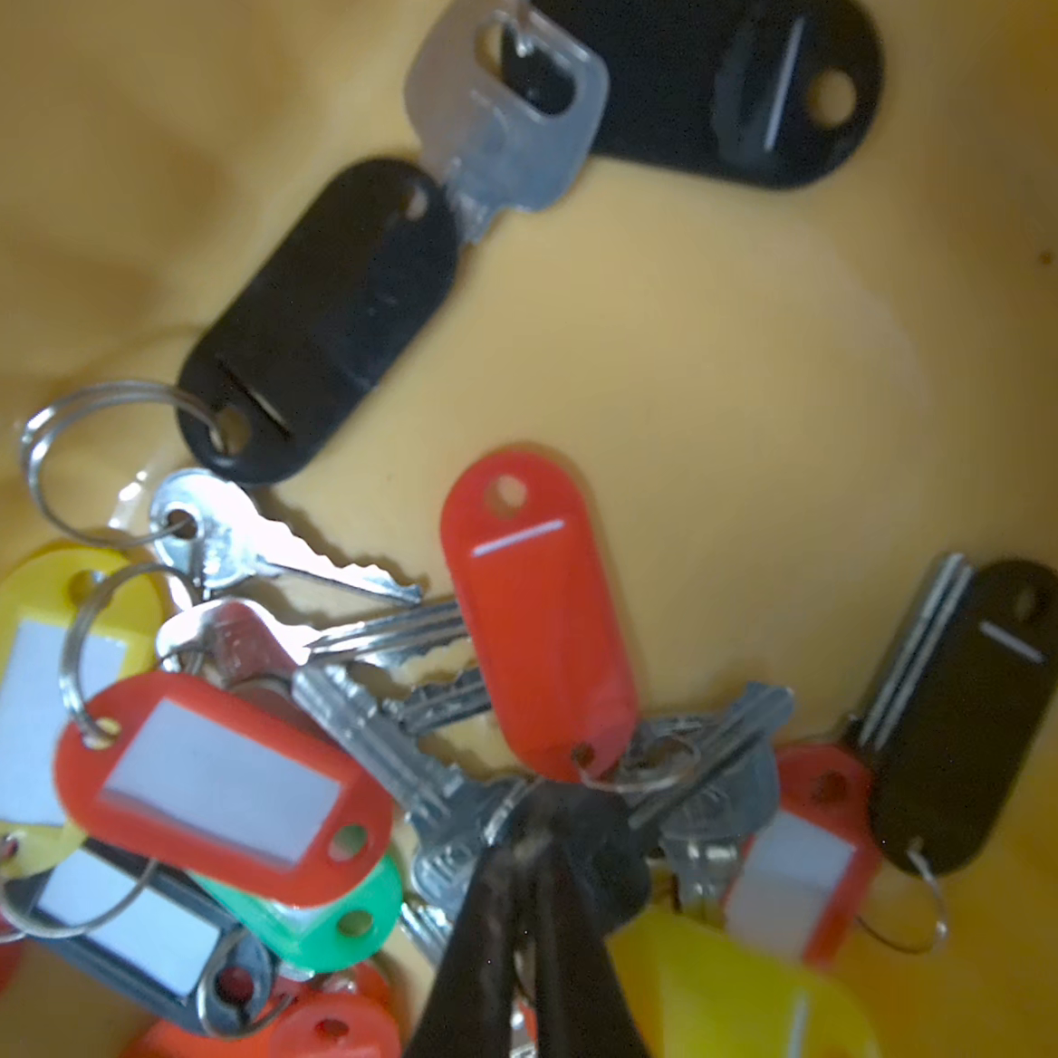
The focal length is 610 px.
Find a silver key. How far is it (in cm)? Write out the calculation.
Location: (508, 154)
Opposite edges: (413, 61), (574, 180)
Span in pixels = sqrt((574 - 413)**2 + (180 - 61)**2) = 200 px
Real span ~ 2.5 cm
Distance = focal length * real span / span in pixels = 610 * 2.5 / 200 = 7.6 cm
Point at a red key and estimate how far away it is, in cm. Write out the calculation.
Location: (810, 867)
Opposite edges: (758, 833), (875, 875)
Span in pixels = sqrt((875 - 758)**2 + (875 - 833)**2) = 124 px
Real span ~ 1.9 cm
Distance = focal length * real span / span in pixels = 610 * 1.9 / 124 = 9.3 cm
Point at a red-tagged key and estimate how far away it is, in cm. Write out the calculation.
Location: (514, 524)
Opposite edges: (494, 454), (586, 773)
Span in pixels = sqrt((586 - 494)**2 + (773 - 454)**2) = 332 px
Real span ~ 4.7 cm
Distance = focal length * real span / span in pixels = 610 * 4.7 / 332 = 8.6 cm
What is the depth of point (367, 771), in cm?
9.5
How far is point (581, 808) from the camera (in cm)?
8.9
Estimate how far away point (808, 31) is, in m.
0.08
